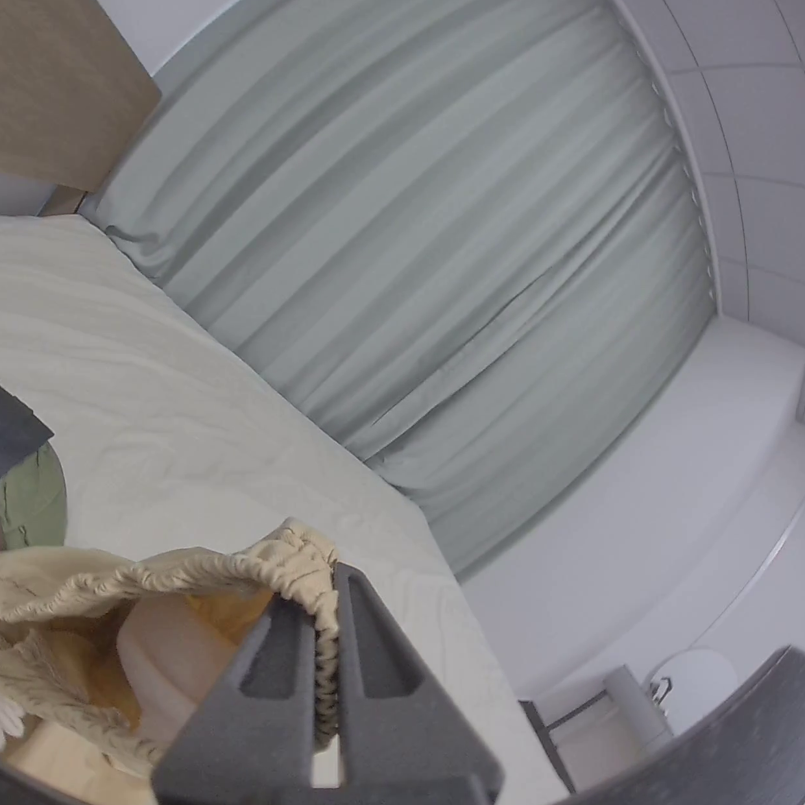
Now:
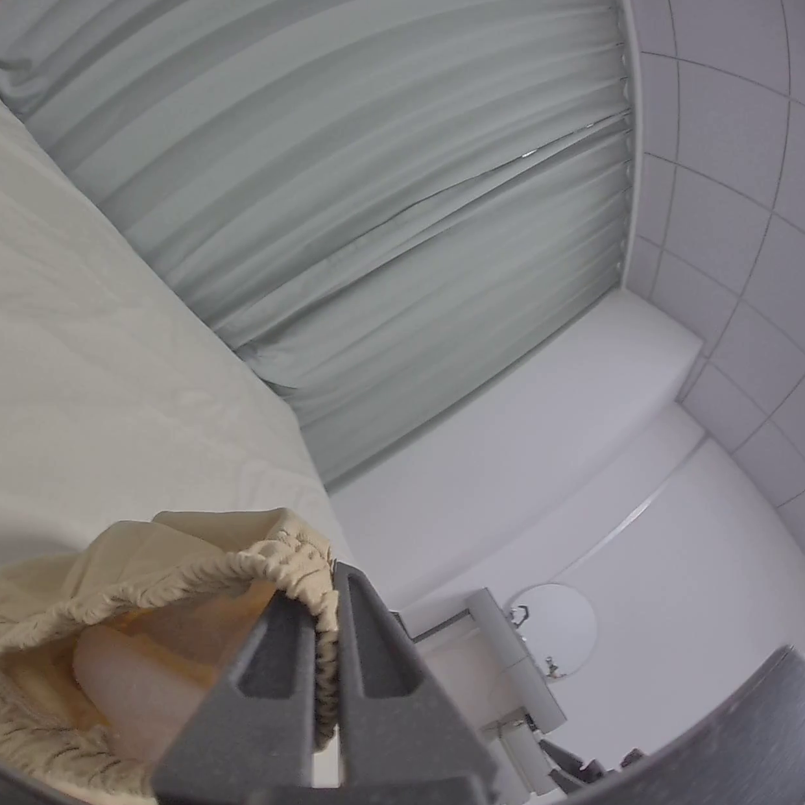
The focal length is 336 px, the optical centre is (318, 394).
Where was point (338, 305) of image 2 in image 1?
[456, 407]
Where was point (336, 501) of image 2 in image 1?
[469, 591]
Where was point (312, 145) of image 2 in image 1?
[412, 272]
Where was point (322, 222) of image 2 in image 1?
[431, 336]
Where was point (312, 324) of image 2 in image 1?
[434, 428]
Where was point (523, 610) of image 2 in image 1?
[666, 683]
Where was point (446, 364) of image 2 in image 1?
[564, 441]
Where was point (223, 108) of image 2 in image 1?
[330, 255]
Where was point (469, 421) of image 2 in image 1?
[595, 493]
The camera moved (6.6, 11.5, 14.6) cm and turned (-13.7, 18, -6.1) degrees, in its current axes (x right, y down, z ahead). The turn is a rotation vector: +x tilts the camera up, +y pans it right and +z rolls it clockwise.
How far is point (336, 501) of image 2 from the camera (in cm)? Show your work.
Match in image 1: (469, 591)
Lens distortion: too large to triangulate
Depth ≈ 214.8 cm
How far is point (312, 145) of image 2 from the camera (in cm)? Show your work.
Match in image 1: (412, 272)
Lens distortion: too large to triangulate
Depth ≈ 95.9 cm
